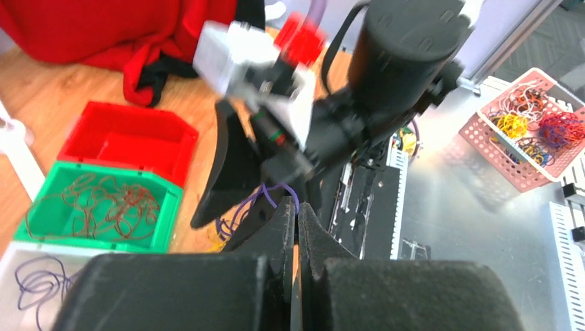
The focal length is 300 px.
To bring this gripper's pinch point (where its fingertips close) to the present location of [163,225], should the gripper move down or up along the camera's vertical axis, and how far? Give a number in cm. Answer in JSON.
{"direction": "down", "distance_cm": 6.9}

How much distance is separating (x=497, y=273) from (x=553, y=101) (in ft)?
1.663

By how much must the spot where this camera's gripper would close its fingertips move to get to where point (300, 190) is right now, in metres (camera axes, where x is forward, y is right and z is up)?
(0.043, 0.002, 0.004)

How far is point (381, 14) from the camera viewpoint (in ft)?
0.556

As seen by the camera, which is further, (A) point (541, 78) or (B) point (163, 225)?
(A) point (541, 78)

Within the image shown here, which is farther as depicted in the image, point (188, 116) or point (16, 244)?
point (188, 116)

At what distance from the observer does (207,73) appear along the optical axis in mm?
159

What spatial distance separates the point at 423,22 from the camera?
169mm

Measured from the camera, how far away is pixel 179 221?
0.505 meters

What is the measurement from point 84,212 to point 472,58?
3.063 feet

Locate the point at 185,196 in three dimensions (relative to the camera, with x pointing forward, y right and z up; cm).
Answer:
(52.9, -19.9, -4.9)

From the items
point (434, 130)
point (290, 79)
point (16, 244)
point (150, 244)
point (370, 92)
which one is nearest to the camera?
point (290, 79)

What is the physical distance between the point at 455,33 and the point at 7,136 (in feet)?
2.168

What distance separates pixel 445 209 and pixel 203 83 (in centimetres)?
58.1

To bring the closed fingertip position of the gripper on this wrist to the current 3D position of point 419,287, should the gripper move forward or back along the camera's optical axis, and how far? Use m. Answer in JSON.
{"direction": "back", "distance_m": 0.117}

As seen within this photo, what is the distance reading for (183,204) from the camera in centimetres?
52.0

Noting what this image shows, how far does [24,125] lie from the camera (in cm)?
51.2

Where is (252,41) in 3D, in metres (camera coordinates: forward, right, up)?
(0.153, -0.023, 0.065)

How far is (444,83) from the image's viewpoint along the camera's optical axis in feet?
0.825

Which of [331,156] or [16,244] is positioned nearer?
[331,156]

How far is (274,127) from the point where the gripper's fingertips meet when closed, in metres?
0.067

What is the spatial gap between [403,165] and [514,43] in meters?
0.416

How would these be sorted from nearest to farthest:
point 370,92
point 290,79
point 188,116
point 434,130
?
point 290,79 < point 370,92 < point 188,116 < point 434,130

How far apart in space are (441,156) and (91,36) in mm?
752

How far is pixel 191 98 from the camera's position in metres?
0.632

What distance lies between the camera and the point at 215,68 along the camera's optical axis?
0.152 m

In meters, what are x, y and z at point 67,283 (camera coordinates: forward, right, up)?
(0.403, -0.316, -0.158)
